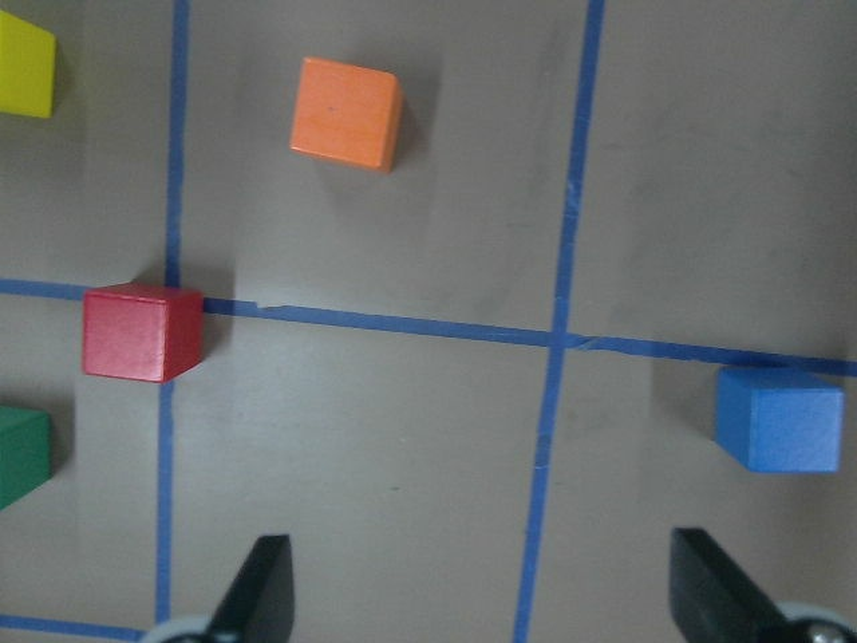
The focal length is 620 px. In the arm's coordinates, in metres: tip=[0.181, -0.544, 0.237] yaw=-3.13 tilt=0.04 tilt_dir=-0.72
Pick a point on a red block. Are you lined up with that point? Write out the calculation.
Red block: pixel (141, 328)
Spot straight below the gripper: (461, 379)
Error right in the picture ≈ -0.179 m
Error up in the picture ≈ 0.040 m
Picture right, in the arm's axes = (cos(yaw), sin(yaw)) = (cos(-3.13), sin(-3.13)) = (-1.000, -0.012)
Picture up, in the arm's axes = (-sin(yaw), cos(yaw)) = (0.012, -1.000)
Move = error right × picture right + error up × picture up = -0.179 × (-1.000, -0.012) + 0.040 × (0.012, -1.000) = (0.179, -0.038) m
New position = tip + move = (0.181, -0.544) + (0.179, -0.038) = (0.360, -0.582) m
Distance to move = √(0.179² + (-0.038)²) = 0.183 m
Lined up (within 0.02 m)? 0.183 ≥ 0.02, so no
